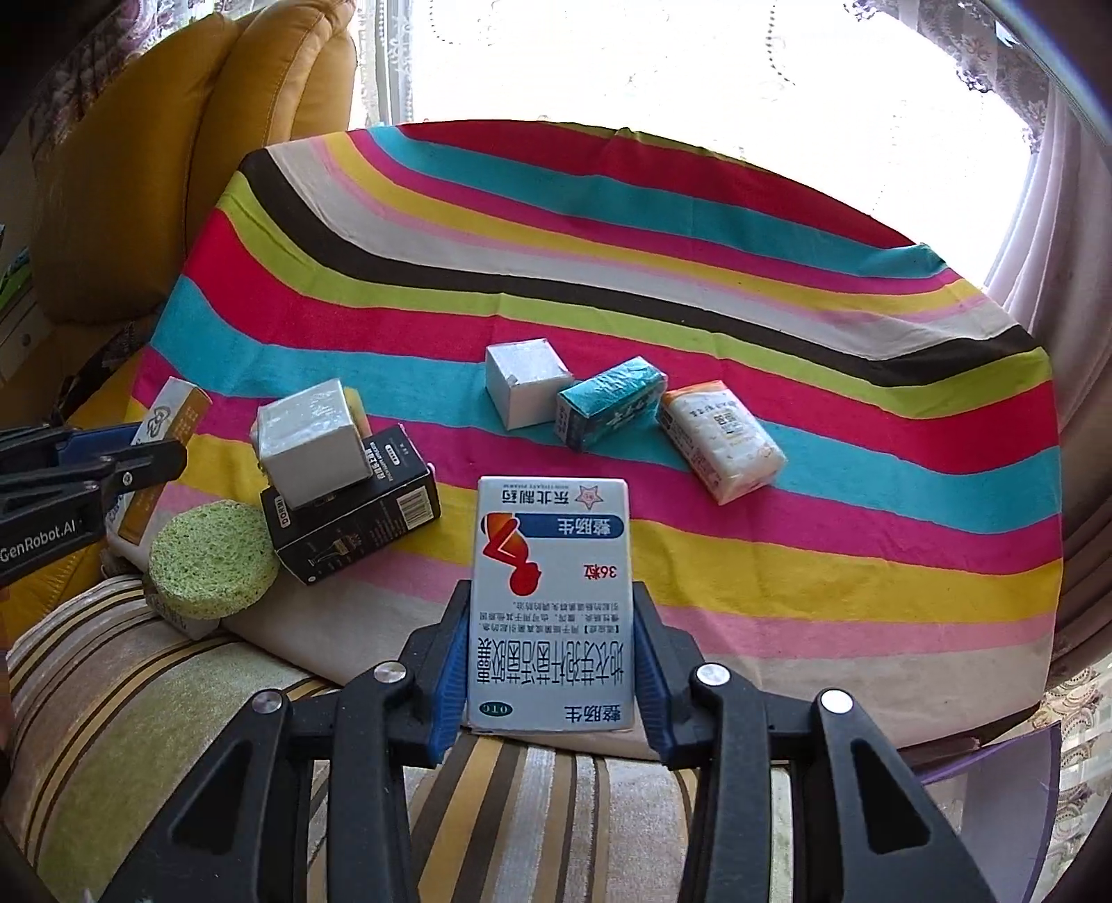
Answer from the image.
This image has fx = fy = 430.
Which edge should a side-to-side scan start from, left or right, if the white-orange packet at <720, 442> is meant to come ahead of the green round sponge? Right.
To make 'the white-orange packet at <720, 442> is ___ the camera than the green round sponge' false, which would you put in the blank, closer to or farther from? Closer to.
